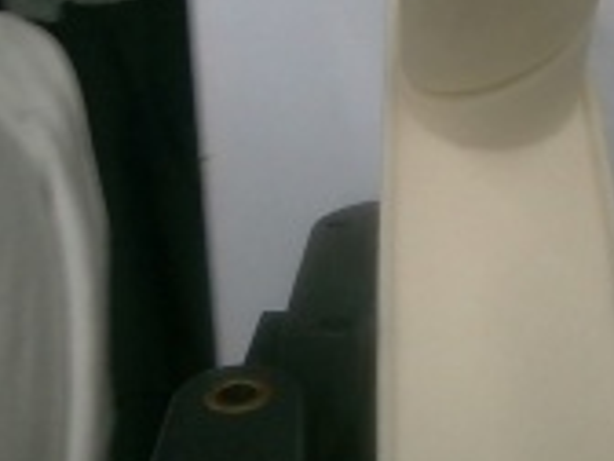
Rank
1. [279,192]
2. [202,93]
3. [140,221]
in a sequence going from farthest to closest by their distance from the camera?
[140,221] > [202,93] > [279,192]

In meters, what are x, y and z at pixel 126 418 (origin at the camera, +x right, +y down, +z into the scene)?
(-0.048, 0.051, 0.221)

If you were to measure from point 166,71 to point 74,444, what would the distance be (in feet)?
0.530

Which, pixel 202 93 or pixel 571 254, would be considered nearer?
pixel 571 254

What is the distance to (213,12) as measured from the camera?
25.4 centimetres

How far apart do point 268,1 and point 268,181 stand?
0.071 m

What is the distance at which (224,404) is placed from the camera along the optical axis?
75 millimetres

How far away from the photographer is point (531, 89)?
3.72 inches

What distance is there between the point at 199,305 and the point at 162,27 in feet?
0.472

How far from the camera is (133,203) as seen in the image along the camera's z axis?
271mm

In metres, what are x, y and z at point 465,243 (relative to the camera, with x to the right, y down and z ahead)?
(0.018, 0.001, 0.088)

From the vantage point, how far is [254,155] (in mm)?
219

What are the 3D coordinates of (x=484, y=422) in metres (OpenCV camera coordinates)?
(0.017, 0.018, 0.074)

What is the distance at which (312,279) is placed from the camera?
0.091 metres

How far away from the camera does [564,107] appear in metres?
0.096

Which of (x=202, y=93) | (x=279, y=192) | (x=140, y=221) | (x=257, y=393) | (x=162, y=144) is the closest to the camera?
(x=257, y=393)

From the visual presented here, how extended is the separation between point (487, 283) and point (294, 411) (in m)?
0.027

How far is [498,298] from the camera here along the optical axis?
83mm

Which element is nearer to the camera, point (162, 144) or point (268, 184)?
point (268, 184)

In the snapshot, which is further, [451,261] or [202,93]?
[202,93]

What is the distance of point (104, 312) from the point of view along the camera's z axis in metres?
0.235

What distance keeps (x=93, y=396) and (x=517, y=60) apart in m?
0.161
